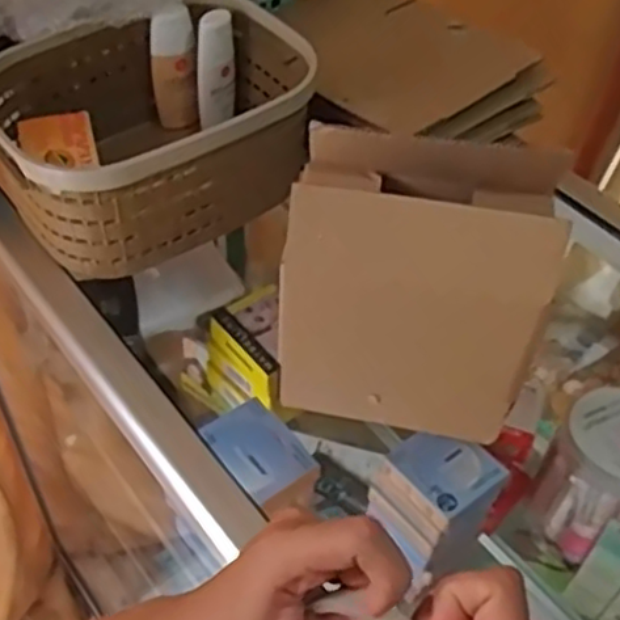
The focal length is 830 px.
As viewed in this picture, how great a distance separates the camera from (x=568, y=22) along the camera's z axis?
3.003ft

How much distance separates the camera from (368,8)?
689mm

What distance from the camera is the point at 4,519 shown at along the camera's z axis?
119.2 cm

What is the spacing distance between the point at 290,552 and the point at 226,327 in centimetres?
39.1

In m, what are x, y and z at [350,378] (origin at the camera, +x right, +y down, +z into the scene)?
(0.021, 0.039, 0.465)

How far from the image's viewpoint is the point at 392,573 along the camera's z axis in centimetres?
33.0

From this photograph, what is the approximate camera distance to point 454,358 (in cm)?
43.6

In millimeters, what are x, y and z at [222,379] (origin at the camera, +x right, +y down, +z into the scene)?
(-83, 66, 753)

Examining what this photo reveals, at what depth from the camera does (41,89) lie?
0.595m

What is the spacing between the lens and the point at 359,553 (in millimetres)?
328

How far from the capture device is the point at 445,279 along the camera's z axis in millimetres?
406

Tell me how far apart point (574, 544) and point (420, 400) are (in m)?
0.286

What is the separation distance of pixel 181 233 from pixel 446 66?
0.240 meters

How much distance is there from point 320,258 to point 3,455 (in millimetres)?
893

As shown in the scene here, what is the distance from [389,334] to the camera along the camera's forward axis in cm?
43.5

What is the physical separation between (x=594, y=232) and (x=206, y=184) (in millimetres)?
283

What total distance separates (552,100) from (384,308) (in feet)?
2.182

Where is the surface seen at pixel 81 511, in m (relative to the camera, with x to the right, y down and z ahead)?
(-0.386, 0.342, 1.347)
